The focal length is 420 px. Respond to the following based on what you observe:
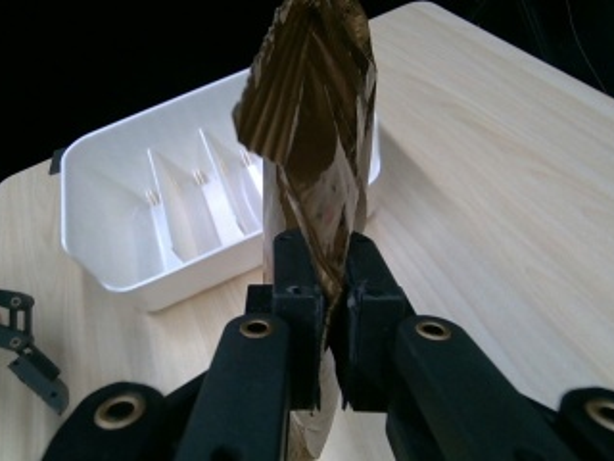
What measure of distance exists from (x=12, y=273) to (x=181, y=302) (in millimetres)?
195

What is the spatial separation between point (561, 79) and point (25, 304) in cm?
49.0

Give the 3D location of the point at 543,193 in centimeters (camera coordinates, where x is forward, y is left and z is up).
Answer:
(34.2, -18.7, 3.0)

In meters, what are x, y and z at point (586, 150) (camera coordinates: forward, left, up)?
(0.361, -0.231, 0.066)

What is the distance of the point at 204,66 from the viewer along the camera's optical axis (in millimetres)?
1064

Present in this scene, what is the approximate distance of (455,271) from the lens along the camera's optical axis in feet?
1.03

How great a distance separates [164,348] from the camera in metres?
0.31

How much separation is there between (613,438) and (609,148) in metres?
0.38

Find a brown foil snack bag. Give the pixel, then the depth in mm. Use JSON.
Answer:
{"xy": [315, 145], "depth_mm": 86}

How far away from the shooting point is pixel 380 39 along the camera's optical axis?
525mm

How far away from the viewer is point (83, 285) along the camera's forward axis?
36.6 centimetres

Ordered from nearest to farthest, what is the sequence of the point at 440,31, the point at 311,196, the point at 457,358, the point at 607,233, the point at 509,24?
the point at 457,358, the point at 311,196, the point at 607,233, the point at 440,31, the point at 509,24

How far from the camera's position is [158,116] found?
34.9 cm

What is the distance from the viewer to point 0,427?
29.5 cm

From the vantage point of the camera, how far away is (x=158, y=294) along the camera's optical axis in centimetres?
30.8

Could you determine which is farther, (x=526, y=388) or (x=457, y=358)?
(x=526, y=388)

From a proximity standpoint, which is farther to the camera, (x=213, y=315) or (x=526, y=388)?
(x=213, y=315)

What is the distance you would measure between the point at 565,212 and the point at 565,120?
0.11 meters
